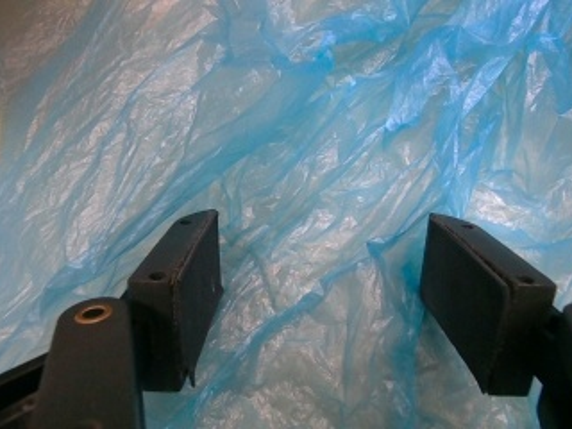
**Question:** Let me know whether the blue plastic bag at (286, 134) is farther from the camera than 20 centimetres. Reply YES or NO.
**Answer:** NO.

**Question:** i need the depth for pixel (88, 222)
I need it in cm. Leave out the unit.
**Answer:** 11.7

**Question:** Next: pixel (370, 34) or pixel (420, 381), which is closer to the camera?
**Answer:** pixel (420, 381)

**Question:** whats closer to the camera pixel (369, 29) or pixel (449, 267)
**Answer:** pixel (449, 267)

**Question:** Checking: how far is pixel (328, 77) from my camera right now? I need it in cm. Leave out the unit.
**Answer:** 14.6

